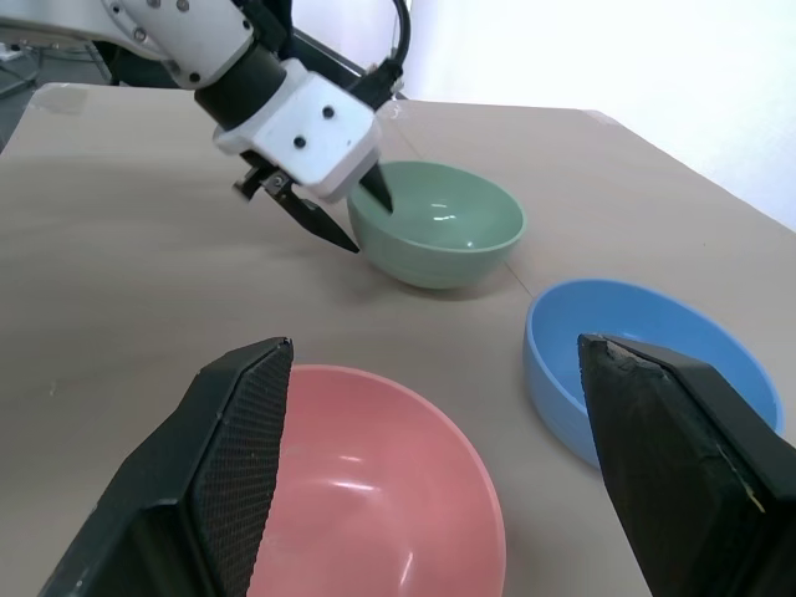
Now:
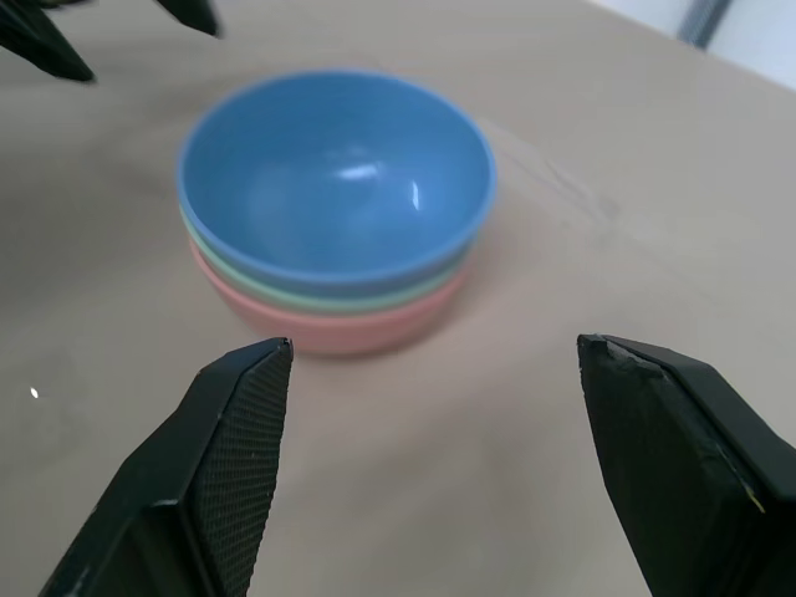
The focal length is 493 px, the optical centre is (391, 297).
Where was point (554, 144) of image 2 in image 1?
hidden
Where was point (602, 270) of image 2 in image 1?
out of view
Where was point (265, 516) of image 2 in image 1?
on the gripper
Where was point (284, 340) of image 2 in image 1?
on the gripper
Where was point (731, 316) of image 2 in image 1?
out of view
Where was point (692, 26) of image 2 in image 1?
out of view
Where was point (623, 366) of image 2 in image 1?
on the gripper
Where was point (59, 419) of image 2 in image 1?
out of view
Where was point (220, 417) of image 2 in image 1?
on the gripper
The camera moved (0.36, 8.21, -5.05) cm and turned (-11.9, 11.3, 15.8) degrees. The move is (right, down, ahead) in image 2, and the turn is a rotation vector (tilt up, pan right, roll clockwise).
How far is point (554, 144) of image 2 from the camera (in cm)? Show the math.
Same point in image 1: hidden, so can't triangulate
Estimated depth: about 39.8 cm
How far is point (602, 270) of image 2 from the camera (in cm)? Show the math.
Same point in image 1: out of view, so can't triangulate
Estimated depth: about 30.9 cm
